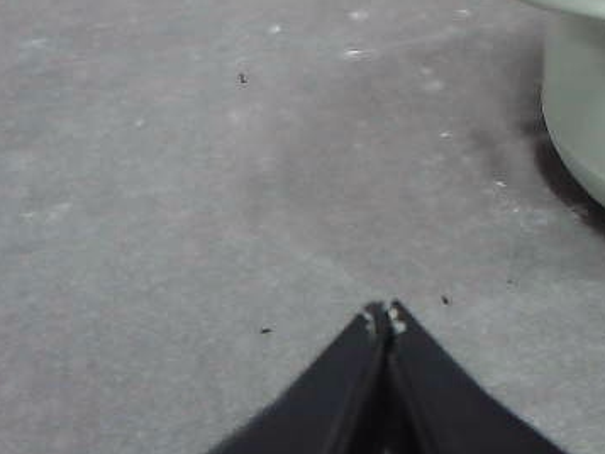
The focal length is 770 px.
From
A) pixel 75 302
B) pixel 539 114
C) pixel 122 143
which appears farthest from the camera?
pixel 122 143

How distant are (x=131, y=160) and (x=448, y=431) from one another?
385mm

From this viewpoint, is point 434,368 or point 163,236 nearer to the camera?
point 434,368

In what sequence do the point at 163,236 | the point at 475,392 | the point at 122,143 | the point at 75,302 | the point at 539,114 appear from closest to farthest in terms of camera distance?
the point at 475,392
the point at 75,302
the point at 163,236
the point at 539,114
the point at 122,143

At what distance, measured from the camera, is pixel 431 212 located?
0.368 meters

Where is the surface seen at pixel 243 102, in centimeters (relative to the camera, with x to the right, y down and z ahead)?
(-3.8, -8.0, 49.3)

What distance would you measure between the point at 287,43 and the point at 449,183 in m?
0.229

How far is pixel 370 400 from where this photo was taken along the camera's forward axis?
11.0 centimetres

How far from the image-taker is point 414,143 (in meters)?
0.422

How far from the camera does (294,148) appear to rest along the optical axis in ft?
1.434

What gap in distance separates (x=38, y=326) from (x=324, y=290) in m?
0.121

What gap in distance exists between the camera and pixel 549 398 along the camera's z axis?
268 mm

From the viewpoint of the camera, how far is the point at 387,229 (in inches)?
14.25

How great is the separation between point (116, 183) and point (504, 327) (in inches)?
9.13

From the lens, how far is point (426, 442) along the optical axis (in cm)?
8.7

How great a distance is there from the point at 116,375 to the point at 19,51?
0.386m

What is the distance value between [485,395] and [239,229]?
287 millimetres

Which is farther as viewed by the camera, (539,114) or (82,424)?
(539,114)

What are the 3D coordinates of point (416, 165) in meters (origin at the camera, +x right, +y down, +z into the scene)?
(0.060, -0.033, 0.404)

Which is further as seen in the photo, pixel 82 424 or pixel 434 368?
pixel 82 424

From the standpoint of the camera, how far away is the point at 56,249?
0.386 meters

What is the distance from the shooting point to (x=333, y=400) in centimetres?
9.7

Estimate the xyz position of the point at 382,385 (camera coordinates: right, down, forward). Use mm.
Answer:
(12, 23, 115)
